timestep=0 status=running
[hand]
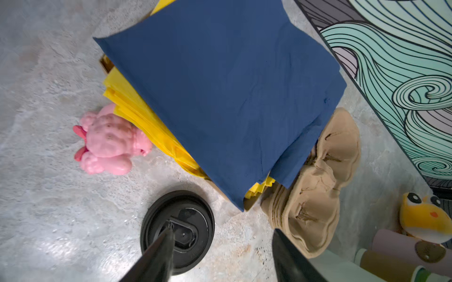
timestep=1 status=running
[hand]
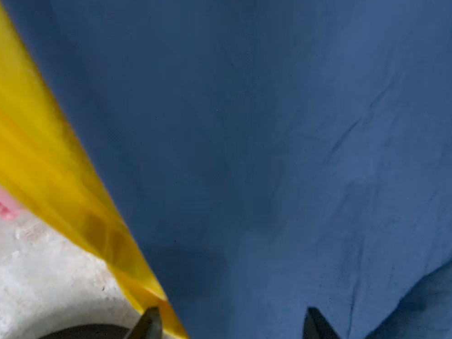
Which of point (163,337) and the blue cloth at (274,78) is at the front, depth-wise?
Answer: the blue cloth at (274,78)
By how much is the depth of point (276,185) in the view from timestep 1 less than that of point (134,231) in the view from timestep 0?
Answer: 7.2 cm
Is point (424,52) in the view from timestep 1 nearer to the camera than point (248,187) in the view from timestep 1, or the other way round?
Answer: point (248,187) in the view from timestep 1
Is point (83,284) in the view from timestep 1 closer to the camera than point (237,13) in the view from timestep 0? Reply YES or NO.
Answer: YES
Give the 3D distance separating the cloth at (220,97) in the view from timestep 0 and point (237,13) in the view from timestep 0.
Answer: 9.2 cm
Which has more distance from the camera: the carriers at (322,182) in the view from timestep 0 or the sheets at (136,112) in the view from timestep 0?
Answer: the carriers
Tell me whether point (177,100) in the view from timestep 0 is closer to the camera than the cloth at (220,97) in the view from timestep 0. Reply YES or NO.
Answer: YES
